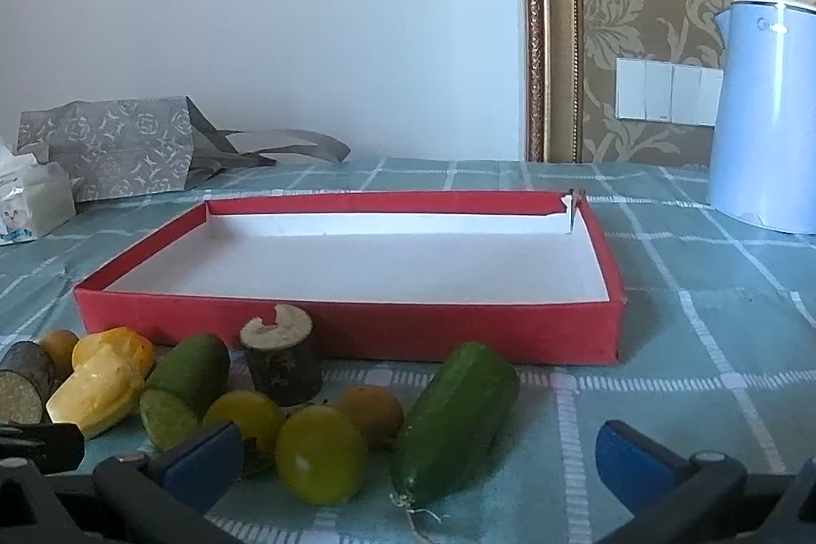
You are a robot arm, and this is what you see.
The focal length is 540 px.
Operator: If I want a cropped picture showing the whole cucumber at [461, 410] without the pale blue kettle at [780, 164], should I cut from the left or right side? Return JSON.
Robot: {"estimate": "right"}
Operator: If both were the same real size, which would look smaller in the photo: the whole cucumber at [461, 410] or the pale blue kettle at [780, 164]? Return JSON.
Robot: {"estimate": "the pale blue kettle"}
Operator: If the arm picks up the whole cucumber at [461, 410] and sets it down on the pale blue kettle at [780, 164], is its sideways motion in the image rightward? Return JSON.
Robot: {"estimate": "yes"}
